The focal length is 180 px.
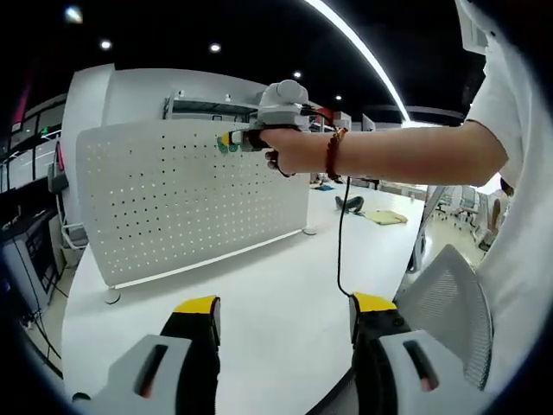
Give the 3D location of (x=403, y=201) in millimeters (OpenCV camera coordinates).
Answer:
(1107, -94, 1395)

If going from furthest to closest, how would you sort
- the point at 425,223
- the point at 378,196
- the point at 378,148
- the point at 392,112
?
the point at 392,112, the point at 378,196, the point at 425,223, the point at 378,148

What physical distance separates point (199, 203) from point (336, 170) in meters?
0.335

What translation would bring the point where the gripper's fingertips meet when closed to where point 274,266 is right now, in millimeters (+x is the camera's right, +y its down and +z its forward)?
(-16, 98, 351)

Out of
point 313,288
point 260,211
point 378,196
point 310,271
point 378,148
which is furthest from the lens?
point 378,196

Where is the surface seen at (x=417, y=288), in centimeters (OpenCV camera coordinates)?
(28.6, 16.1, 27.8)

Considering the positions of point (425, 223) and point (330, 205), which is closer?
point (425, 223)

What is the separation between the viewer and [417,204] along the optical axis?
1.316 meters

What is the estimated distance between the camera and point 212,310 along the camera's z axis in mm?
86

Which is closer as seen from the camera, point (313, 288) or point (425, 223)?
point (313, 288)

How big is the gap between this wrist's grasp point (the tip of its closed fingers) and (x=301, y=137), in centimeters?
18.5

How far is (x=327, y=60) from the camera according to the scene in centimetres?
235.2

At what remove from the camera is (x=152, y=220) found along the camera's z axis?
1.108 feet

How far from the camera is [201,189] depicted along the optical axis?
41.0 centimetres

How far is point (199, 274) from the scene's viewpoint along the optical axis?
413 millimetres

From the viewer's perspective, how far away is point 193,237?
423mm

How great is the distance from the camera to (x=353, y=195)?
4.848 feet

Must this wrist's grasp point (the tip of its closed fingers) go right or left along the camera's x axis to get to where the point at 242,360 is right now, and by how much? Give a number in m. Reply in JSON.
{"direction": "left", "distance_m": 0.057}

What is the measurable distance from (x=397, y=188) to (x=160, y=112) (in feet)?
13.491

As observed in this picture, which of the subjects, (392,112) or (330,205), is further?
(392,112)

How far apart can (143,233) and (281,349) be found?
370 mm

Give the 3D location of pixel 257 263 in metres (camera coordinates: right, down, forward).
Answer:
(-0.067, 0.144, 0.490)

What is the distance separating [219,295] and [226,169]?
11.98 inches

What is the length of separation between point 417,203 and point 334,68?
2987mm

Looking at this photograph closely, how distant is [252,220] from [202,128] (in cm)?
29.7

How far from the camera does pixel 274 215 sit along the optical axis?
599 millimetres

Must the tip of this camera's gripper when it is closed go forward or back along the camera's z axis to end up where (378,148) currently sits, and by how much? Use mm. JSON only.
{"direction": "forward", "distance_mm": 53}
